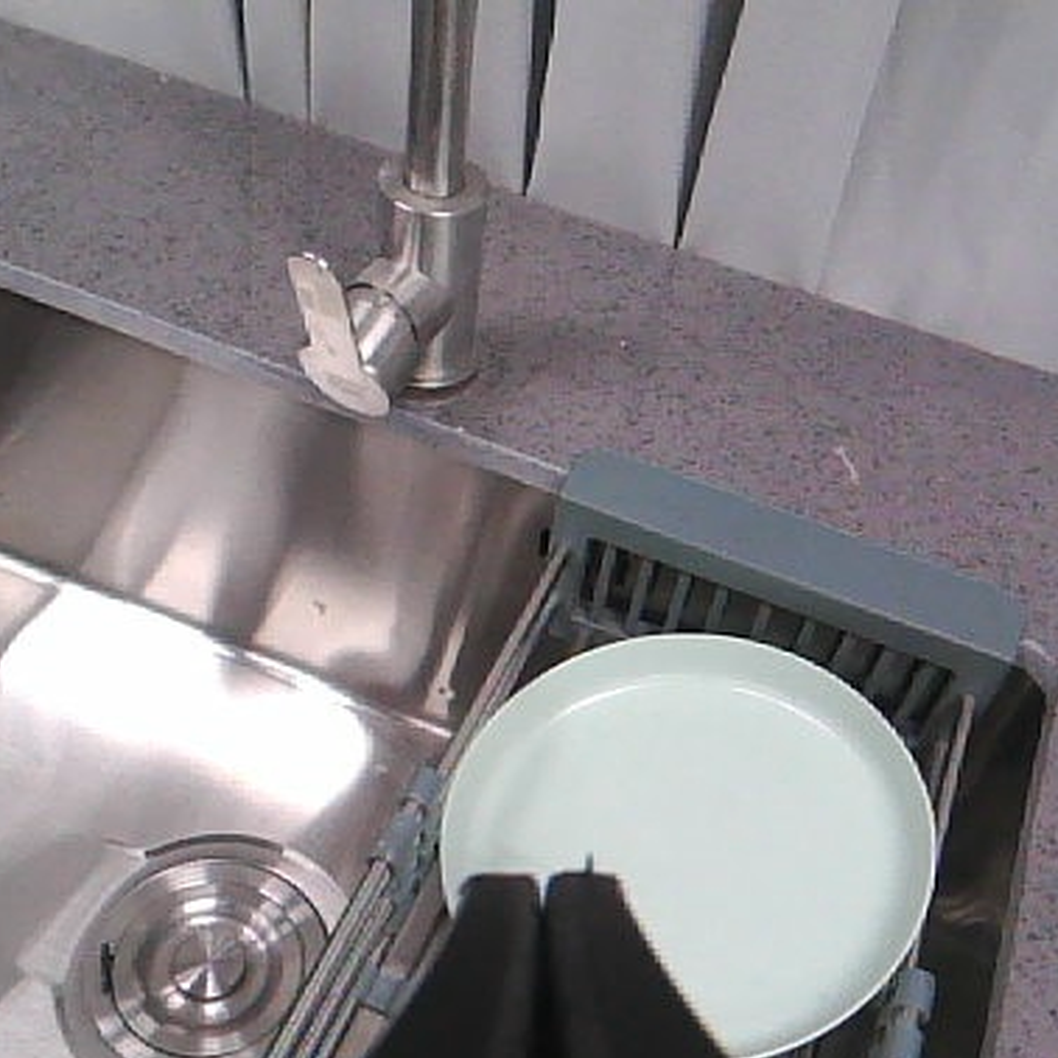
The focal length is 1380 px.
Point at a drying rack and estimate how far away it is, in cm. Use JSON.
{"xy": [656, 552], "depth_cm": 57.0}
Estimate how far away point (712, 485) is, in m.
0.582
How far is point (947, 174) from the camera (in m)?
0.623
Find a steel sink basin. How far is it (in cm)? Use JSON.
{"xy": [60, 631], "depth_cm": 74.2}
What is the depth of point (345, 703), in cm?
72.9
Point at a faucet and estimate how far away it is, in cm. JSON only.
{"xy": [390, 334], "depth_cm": 53.4}
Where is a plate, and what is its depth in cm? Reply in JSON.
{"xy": [701, 768], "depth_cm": 55.1}
